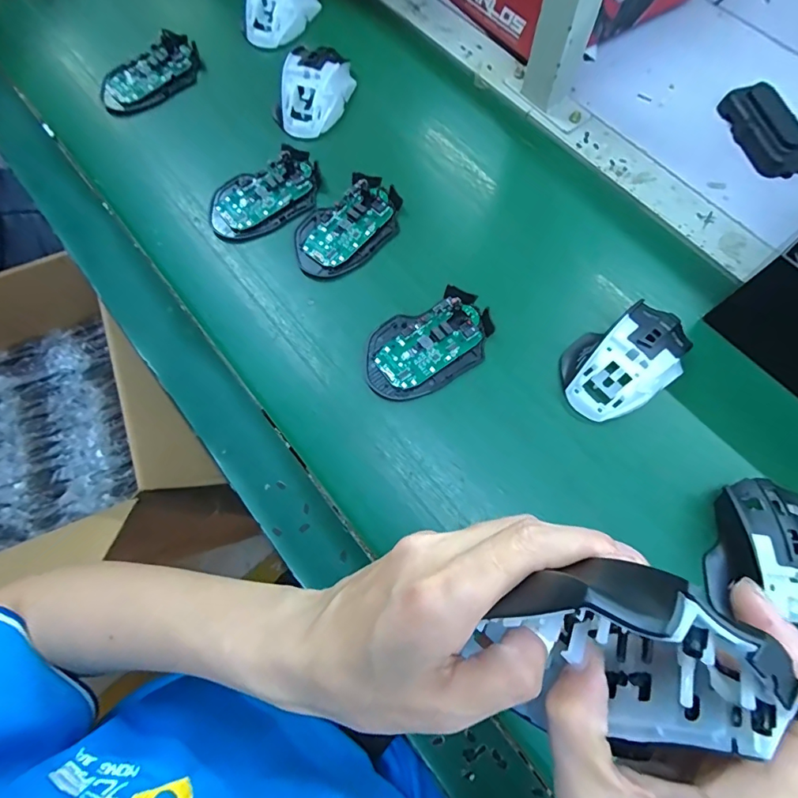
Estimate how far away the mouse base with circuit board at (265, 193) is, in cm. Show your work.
Endpoints: (213, 231), (317, 163)
True size ≈ 12.0 cm
Size in the image = √((317 - 213)² + (231 - 163)²) = 124 px
Focal length ≈ 450 px
Depth = focal length × true size / size in the image = 450 × 12.0 / 124 = 43.5 cm
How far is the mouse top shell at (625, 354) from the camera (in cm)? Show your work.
Endpoints: (566, 400), (682, 326)
True size ≈ 11.2 cm
Size in the image = √((682 - 566)² + (400 - 326)²) = 138 px
Depth = focal length × true size / size in the image = 450 × 11.2 / 138 = 36.5 cm
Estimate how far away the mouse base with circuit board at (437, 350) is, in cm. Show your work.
Endpoints: (368, 381), (489, 310)
True size ≈ 11.9 cm
Size in the image = √((489 - 368)² + (381 - 310)²) = 140 px
Depth = focal length × true size / size in the image = 450 × 11.9 / 140 = 38.2 cm
